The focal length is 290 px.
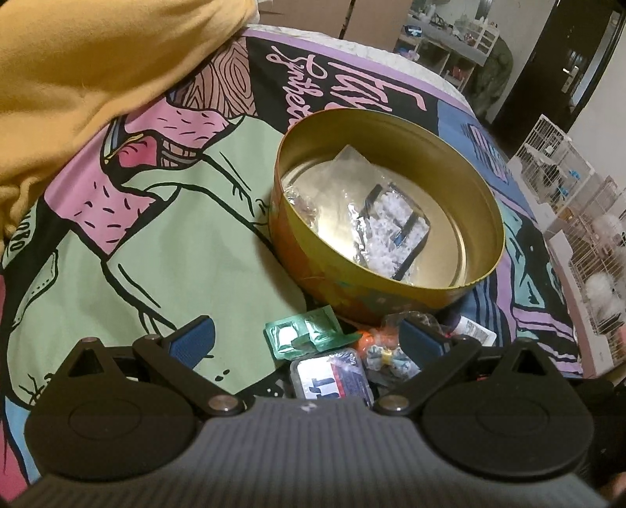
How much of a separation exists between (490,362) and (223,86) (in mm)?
533

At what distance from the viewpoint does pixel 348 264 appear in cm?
21.5

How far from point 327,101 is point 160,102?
0.292 metres

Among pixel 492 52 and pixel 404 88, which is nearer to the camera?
pixel 404 88

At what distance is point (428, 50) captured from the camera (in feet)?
6.060

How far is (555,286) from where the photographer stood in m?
0.355

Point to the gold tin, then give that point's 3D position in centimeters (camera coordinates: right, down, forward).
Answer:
(297, 219), at (-1.0, -2.4, 22.9)

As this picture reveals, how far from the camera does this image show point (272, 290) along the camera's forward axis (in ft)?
0.872

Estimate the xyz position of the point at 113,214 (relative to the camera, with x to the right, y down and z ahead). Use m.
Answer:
(-0.210, -0.038, 0.259)

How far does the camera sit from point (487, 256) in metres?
0.292

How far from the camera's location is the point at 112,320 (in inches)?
7.87

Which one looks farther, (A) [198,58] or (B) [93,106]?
(A) [198,58]

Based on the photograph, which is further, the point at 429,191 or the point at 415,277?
the point at 429,191

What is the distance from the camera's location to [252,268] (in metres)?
0.272

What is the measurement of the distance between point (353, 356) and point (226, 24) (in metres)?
0.626

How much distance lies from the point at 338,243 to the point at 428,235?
0.448 ft

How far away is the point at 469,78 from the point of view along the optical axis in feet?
6.730

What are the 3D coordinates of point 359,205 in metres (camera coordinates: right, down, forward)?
(0.055, -0.049, 0.317)

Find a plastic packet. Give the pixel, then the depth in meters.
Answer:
(376,219), 0.318 meters
